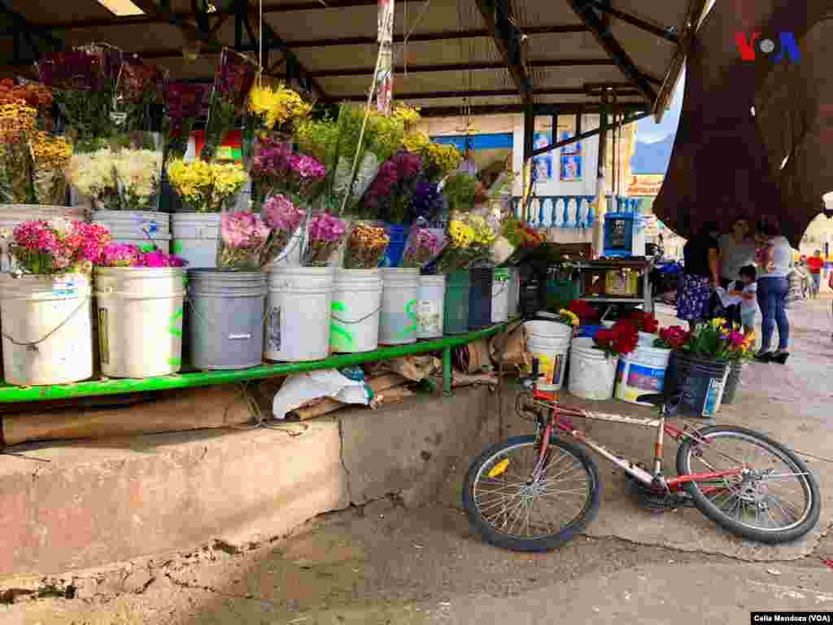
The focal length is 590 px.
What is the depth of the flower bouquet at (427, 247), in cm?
378.7
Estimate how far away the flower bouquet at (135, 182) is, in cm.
294.7
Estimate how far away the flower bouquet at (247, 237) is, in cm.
282.8
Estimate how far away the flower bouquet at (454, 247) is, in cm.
395.7
